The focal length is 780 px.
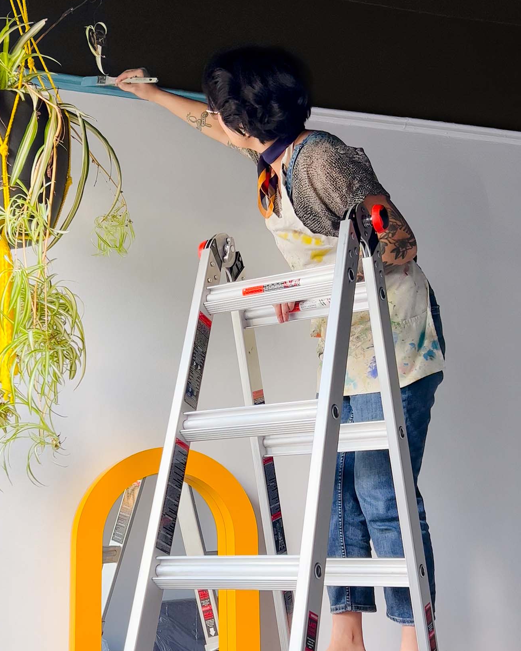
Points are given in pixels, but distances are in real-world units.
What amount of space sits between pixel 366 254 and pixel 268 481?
616 mm

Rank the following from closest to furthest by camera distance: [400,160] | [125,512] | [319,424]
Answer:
1. [319,424]
2. [125,512]
3. [400,160]

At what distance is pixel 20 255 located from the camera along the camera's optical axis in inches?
85.4

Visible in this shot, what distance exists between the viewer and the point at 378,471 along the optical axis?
174 cm

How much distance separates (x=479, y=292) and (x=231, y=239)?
1223 mm

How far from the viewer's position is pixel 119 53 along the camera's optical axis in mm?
2423

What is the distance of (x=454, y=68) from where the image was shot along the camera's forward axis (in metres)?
2.90

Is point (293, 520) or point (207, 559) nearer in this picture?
point (207, 559)

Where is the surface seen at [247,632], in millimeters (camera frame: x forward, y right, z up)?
(2093, -34, -831)

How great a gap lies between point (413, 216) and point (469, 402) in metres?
0.66

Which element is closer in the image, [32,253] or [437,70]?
[32,253]

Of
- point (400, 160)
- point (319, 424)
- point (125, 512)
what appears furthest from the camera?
point (400, 160)

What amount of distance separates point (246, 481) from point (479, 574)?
0.82m

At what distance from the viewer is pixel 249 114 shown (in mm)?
1833

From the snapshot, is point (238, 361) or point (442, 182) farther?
point (442, 182)

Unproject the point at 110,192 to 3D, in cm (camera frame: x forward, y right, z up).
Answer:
(234, -45, 40)

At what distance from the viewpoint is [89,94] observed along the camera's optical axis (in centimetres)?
236

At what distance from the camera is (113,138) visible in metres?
2.38

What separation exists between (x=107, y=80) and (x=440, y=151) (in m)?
1.21

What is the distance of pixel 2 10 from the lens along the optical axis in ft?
7.48

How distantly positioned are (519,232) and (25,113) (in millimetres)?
1914

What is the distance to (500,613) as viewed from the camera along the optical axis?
8.00 ft

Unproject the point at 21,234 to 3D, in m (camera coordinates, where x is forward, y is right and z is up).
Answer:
(1.59, -0.49, 0.19)
